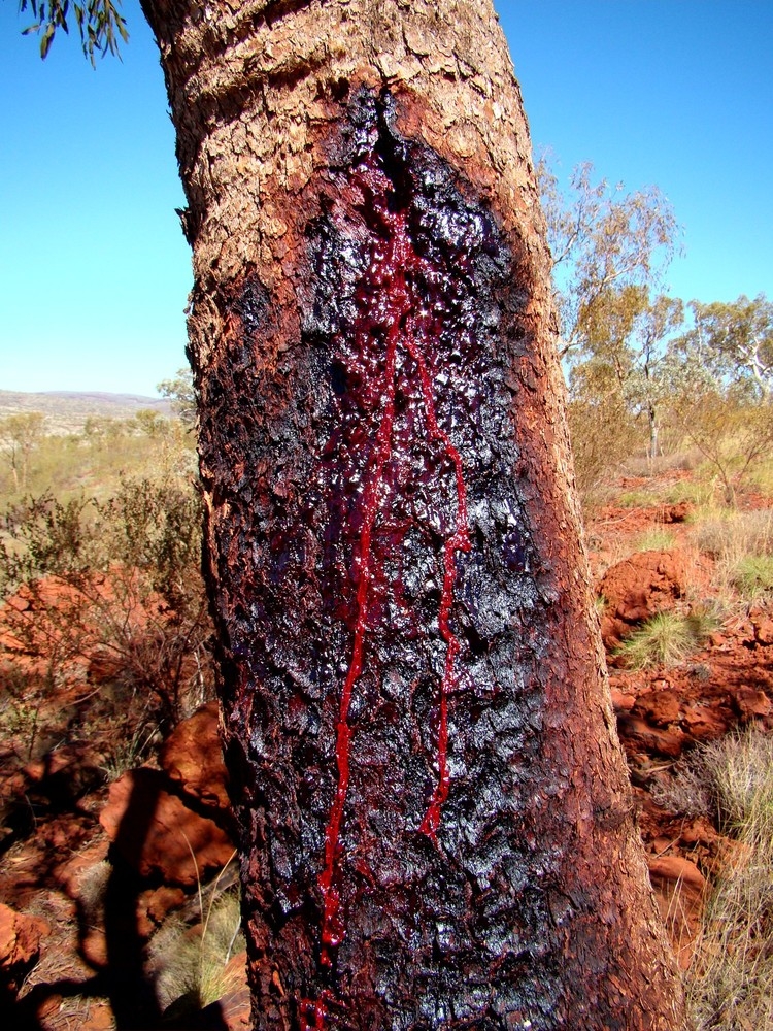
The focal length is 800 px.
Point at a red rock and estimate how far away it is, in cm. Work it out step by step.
Position in the image: (162, 830)
Opposite edges: (110, 791), (215, 868)
Span in the image = √((215 - 110)² + (868 - 791)²) = 130 px
Physical span ≈ 28.5 cm
Distance from the camera = focal length · physical span / span in the image = 800 · 28.5 / 130 = 175.4 cm
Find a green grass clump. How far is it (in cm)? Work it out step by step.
Position in the image: (198, 957)
Opposite edges: (167, 1015), (235, 890)
Span in the image = √((235 - 167)² + (1015 - 890)²) = 142 px
Physical span ≈ 27.5 cm
Distance from the camera = focal length · physical span / span in the image = 800 · 27.5 / 142 = 154.9 cm
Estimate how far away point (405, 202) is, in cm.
67.9
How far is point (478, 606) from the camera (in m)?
0.651
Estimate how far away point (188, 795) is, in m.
1.769
